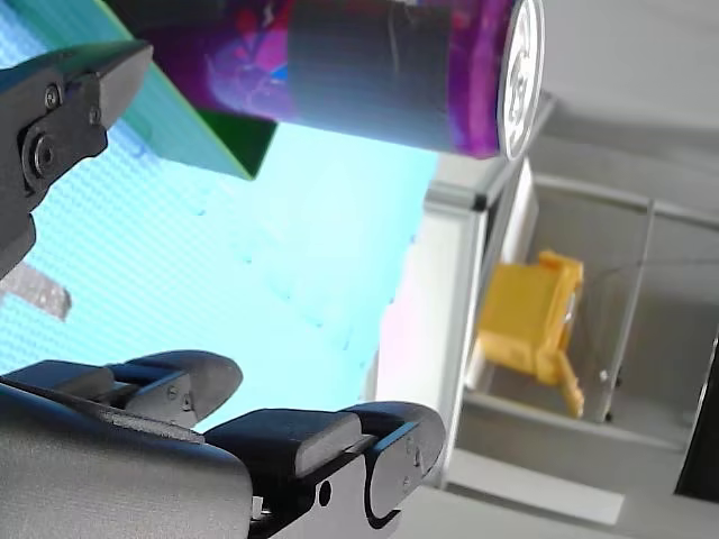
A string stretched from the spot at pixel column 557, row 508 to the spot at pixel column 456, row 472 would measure 0.31 m.
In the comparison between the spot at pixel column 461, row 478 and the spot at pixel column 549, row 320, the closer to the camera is the spot at pixel column 549, row 320.
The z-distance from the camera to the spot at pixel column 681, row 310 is 2.10 m.
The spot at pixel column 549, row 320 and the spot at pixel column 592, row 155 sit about 0.93 m from each other.
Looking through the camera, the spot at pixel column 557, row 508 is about 1.98 m away.
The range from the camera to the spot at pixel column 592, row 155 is 2.45 m.
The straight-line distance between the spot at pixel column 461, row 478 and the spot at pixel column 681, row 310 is 0.77 m.
